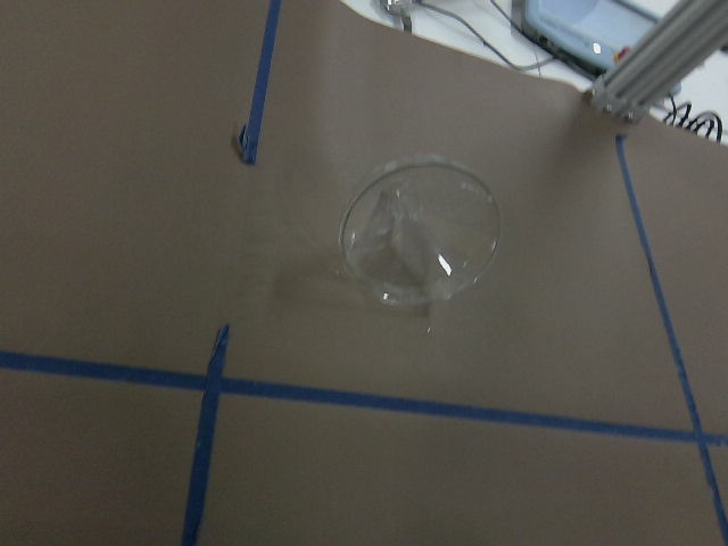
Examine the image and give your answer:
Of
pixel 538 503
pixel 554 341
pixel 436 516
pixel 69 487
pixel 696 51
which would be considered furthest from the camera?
pixel 696 51

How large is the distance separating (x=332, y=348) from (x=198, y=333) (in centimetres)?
8.8

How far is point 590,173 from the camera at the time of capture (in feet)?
1.792

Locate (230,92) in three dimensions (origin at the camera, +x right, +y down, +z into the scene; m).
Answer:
(-0.108, -0.148, 0.426)

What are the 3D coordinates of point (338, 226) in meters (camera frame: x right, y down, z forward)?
(-0.020, -0.038, 0.405)

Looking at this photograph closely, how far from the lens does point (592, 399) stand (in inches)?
16.51

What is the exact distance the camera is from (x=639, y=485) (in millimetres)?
400

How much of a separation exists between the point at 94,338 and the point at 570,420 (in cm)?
33.7

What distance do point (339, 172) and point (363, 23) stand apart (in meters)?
0.192

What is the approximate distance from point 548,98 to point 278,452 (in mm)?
472

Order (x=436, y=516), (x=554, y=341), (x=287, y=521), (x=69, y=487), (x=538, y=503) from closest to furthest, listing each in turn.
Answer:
(x=69, y=487) → (x=287, y=521) → (x=436, y=516) → (x=538, y=503) → (x=554, y=341)

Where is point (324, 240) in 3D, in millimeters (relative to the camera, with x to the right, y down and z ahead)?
(-30, -27, 396)

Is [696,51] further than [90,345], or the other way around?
[696,51]

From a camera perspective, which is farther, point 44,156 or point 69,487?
point 44,156

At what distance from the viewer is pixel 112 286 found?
1.074 feet

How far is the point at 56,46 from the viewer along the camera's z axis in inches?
15.29

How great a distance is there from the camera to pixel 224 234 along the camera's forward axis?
1.211ft

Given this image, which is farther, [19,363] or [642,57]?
[642,57]

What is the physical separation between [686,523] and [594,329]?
6.29 inches

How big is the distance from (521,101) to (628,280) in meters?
0.215

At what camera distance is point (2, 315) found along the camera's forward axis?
0.299 meters

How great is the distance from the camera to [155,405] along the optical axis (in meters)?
0.306

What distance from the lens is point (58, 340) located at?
11.94 inches
